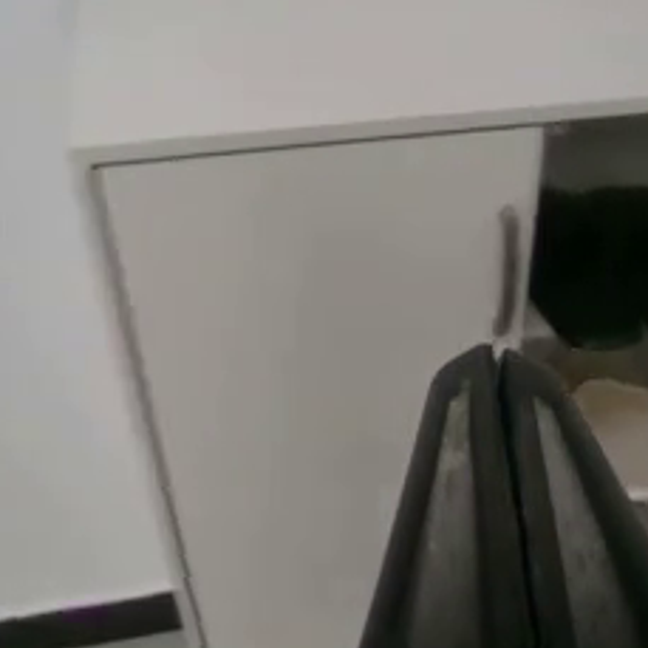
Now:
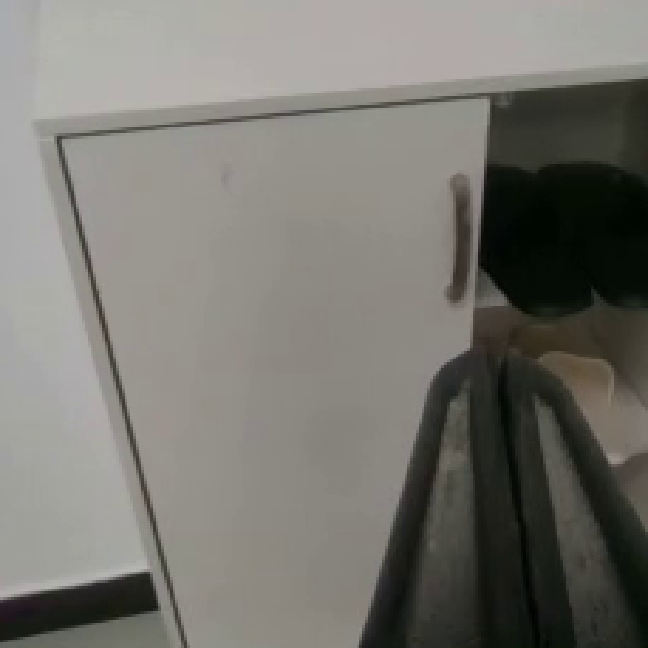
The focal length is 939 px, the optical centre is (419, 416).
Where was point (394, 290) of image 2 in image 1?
[438, 322]
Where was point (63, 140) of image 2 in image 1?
[99, 168]
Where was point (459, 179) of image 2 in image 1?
[508, 210]
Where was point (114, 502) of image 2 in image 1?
[143, 520]
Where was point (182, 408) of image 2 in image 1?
[215, 441]
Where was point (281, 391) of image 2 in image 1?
[317, 425]
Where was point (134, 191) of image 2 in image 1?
[170, 220]
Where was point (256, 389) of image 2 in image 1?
[291, 422]
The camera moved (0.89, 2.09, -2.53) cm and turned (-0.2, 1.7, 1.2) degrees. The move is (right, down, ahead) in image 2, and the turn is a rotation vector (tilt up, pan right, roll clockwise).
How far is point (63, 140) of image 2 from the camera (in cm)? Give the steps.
In image 1: (99, 168)
Lens distortion: small
With the camera's turn undone = (99, 168) rotated by (0.2, -1.7, -1.2) degrees = (62, 169)
Disparity in y = 169 - 140 = 29 px
Pixels from centre = 169 - 416 = -247 px
Depth = (focal length · move down - pixels from centre · move ahead) / disparity = (939 · 2.09 - (-247) · (-2.53)) / 29 = (1962.51 - 624.91) / 29 = 1337.6 / 29 = 46.1 cm
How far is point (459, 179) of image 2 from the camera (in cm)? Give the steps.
In image 1: (508, 210)
Lens distortion: small
With the camera's turn undone = (508, 210) rotated by (0.2, -1.7, -1.2) degrees = (476, 206)
Disparity in y = 206 - 179 = 27 px
Pixels from centre = 206 - 416 = -210 px
Depth = (focal length · move down - pixels from centre · move ahead) / disparity = (939 · 2.09 - (-210) · (-2.53)) / 27 = (1962.51 - 531.3) / 27 = 1431.21 / 27 = 53.0 cm
